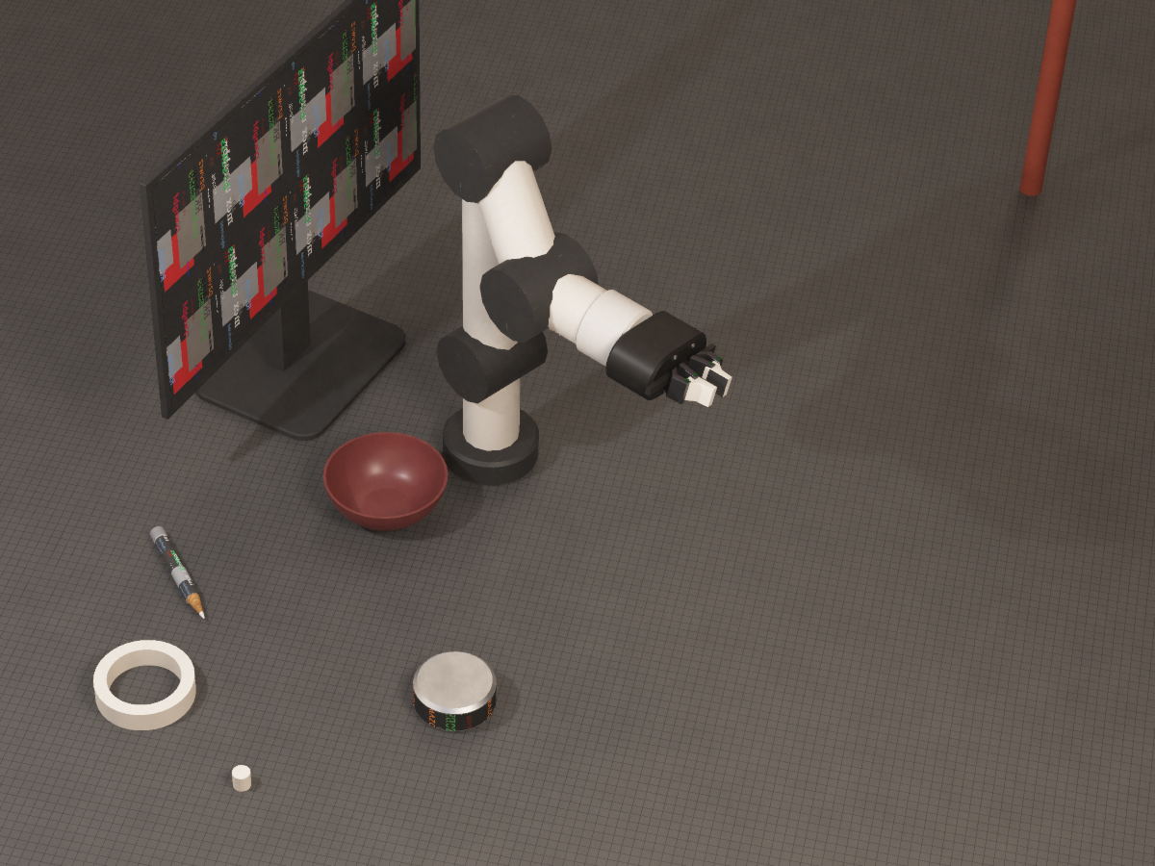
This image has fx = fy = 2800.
how far away is the marker from the camera in this shot
(Unit: m) Round it. Tell me briefly. Approximately 3.0 metres.
Estimate how far from the lens the bowl is. (Unit: m) Round it. Answer in a sentence. Its depth is about 3.1 metres.
Would a ruler show the bowl as wider than 0.28 metres? No
Say the depth of the can. (Unit: m) Round it. Tell me briefly. Depth: 2.8 metres.
